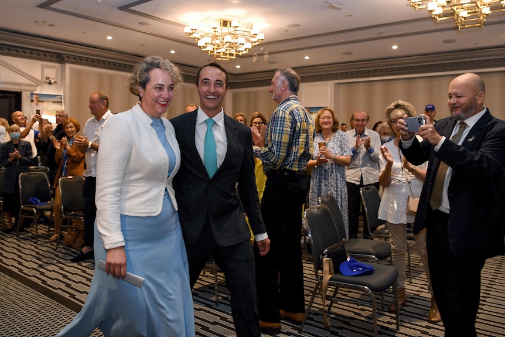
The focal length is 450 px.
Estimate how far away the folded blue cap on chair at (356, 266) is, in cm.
320.7
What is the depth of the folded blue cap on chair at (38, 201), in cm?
628.1
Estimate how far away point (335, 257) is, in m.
3.244
